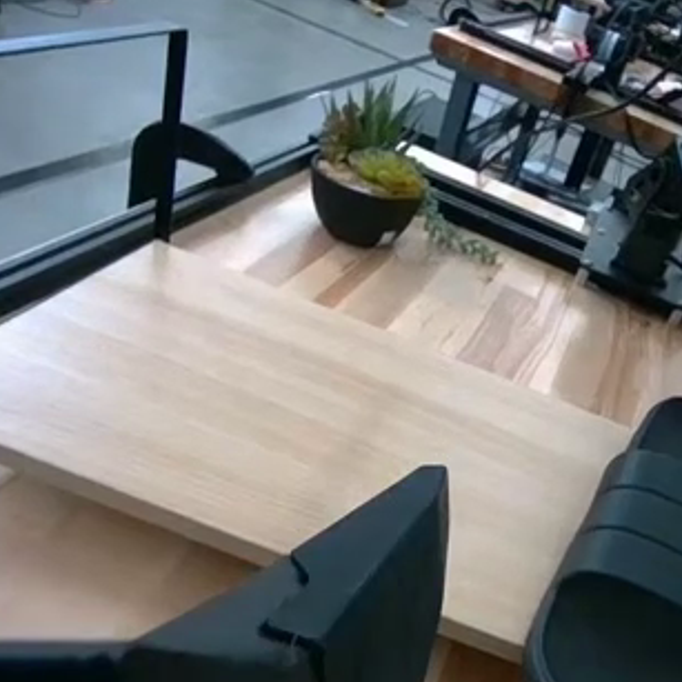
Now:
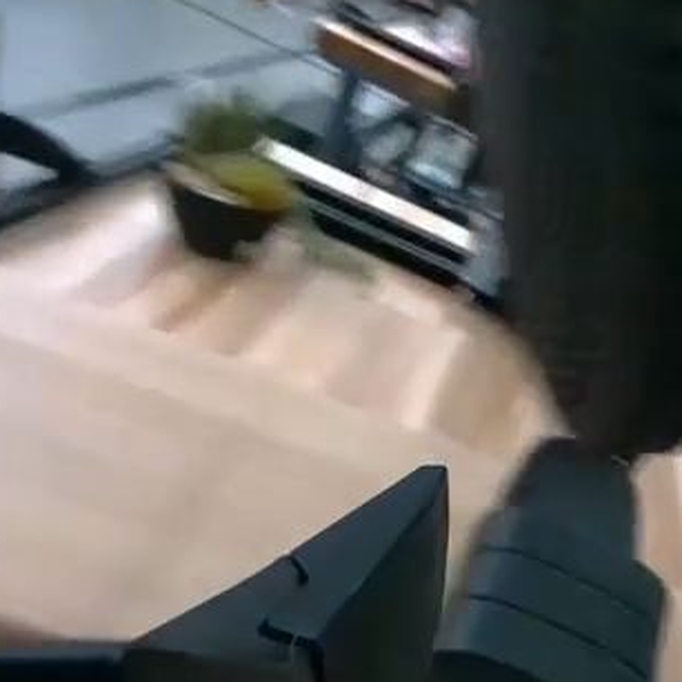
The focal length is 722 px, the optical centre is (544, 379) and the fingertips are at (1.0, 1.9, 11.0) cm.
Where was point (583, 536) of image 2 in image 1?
out of view
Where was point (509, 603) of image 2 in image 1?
[635, 531]
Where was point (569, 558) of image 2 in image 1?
out of view
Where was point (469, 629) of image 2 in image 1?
[599, 553]
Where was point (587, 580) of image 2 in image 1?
out of view
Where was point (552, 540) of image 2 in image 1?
[673, 481]
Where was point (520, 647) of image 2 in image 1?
[643, 568]
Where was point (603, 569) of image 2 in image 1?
out of view
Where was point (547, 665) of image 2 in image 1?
[669, 586]
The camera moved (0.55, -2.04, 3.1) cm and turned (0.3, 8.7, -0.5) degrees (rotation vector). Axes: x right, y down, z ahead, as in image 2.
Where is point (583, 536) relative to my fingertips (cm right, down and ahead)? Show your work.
In image 1: out of view, so can't triangulate
Estimated depth ~ 32.5 cm
Right of the camera = (x - centre x) * depth / focal length = (583 - 544) * 32.5 / 722 = 1.8 cm
Down from the camera = (y - centre y) * depth / focal length = (536 - 379) * 32.5 / 722 = 7.1 cm
Offset = (right, down, depth) - fingertips = (1.8, 7.1, 32.5) - (1.0, 1.9, 11.0) = (0.8, 5.2, 21.5) cm
Between the fingers? no
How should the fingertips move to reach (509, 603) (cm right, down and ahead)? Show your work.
In image 1: (635, 531)
Lens distortion: small
Without the rotation = (635, 531) rotated by (-0.3, -8.7, 0.5) degrees = (524, 534)
Disparity in y = 534 - 603 = -69 px
Pixels from centre = 534 - 379 = 155 px
Depth = (focal length * move down - pixels from centre * move ahead) / disparity = (722 * (-2.04) - 155 * 3.1) / (-69) = (-1472.88 - 480.5) / (-69) = -1953.38 / (-69) = 28.3 cm
Right of the camera = (x - centre x) * depth / focal length = (509 - 544) * 28.3 / 722 = -1.4 cm
Down from the camera = (y - centre y) * depth / focal length = (603 - 379) * 28.3 / 722 = 8.8 cm
Offset = (right, down, depth) - fingertips = (-1.4, 8.8, 28.3) - (1.0, 1.9, 11.0) = (-2.4, 6.9, 17.3) cm
Between the fingers? no
